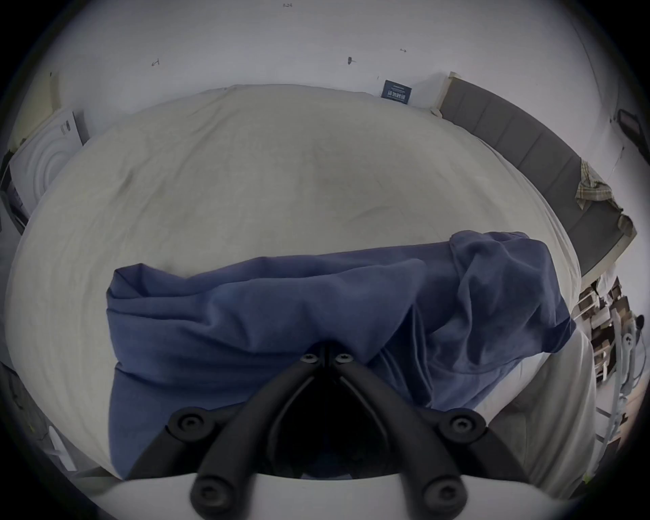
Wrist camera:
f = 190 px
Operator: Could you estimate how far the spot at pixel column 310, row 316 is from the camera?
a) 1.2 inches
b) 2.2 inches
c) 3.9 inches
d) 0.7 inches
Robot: c
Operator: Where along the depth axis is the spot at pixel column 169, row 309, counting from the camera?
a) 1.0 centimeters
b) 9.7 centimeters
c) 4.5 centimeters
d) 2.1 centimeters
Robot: b
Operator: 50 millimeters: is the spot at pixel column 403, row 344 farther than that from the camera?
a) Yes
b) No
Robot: a
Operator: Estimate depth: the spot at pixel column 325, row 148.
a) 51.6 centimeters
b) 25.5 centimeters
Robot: b
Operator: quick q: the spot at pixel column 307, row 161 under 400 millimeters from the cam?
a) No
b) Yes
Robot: b
